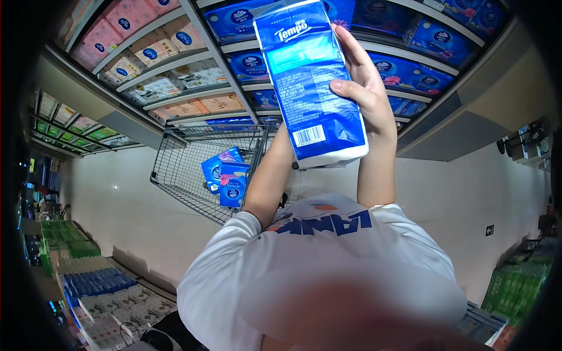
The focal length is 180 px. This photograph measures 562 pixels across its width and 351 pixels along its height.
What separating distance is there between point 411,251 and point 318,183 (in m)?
1.280

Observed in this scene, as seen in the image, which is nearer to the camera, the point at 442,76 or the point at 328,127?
the point at 328,127

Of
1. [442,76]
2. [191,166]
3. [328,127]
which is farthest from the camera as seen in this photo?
[191,166]

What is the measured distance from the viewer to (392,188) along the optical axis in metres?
0.338

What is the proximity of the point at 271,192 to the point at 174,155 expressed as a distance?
971 mm

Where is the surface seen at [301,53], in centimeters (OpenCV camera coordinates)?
(1.5, -15.3, 19.4)

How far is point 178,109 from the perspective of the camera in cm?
116.6

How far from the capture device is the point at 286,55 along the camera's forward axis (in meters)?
0.197

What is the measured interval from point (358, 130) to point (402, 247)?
0.182m

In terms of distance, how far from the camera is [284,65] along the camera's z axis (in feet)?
0.659

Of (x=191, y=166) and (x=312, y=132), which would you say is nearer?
(x=312, y=132)

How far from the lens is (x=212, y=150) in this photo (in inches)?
45.81

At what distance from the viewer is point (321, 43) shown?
0.603ft

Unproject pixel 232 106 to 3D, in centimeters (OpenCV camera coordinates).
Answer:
(-40.4, -47.1, 117.4)

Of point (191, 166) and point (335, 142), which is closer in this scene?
point (335, 142)

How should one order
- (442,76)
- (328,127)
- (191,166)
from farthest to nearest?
(191,166) → (442,76) → (328,127)

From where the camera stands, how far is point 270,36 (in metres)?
0.190

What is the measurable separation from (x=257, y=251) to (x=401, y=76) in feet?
3.286

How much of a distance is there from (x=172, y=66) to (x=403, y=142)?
73.03 inches

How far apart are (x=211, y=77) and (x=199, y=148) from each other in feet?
1.657

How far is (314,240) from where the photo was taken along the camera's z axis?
0.835 feet

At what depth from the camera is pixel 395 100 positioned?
941mm

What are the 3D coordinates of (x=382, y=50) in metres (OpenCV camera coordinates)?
(0.370, -0.494, 0.529)
